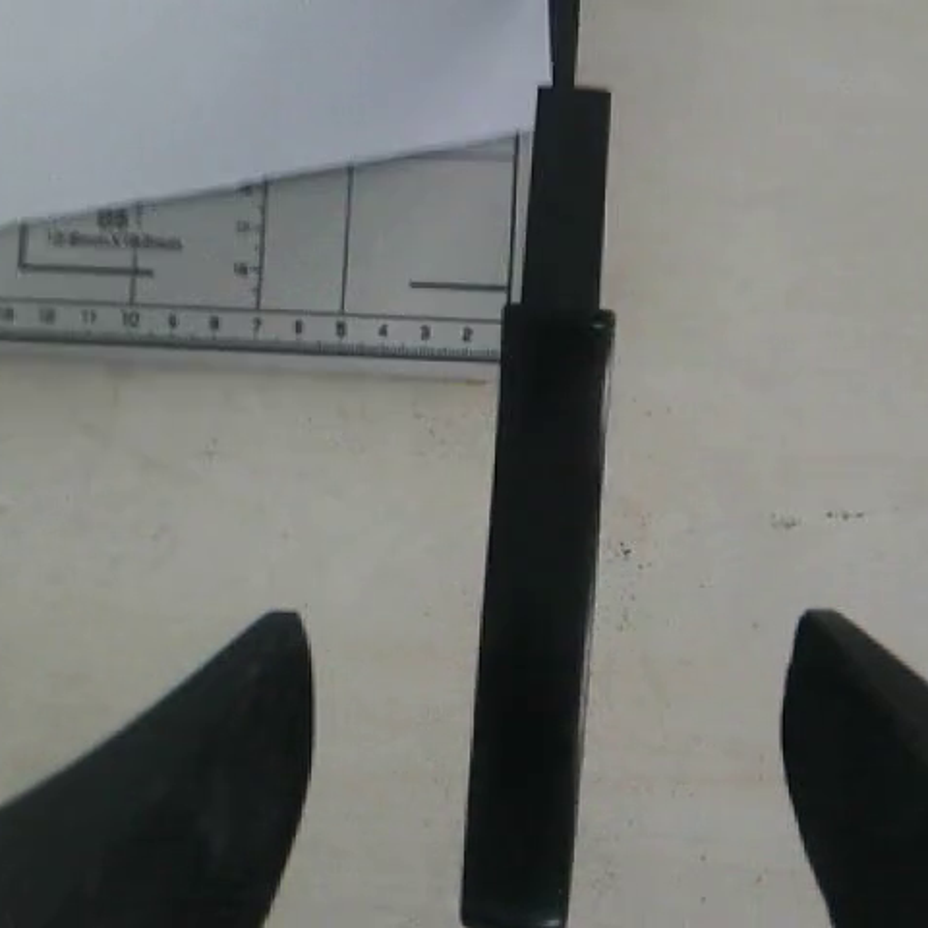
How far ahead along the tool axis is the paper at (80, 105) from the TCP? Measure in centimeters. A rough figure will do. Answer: 14 cm or so.
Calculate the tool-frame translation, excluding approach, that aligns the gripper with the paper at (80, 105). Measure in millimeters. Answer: To line the gripper up with the paper at (80, 105) in its own frame, it should move 110 mm to the left and 63 mm up.
